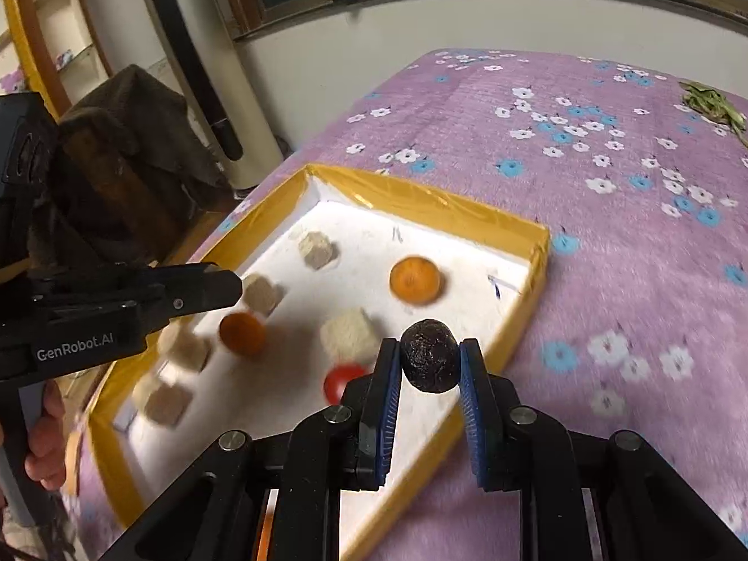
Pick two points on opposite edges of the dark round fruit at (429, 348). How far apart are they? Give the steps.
Actual size: about 2.6 cm
Opposite edges: (429, 319), (429, 392)
Apparent size = 392 - 319 = 73 px
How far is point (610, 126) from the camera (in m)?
0.323
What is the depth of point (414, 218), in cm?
26.0
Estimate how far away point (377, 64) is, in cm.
130.1
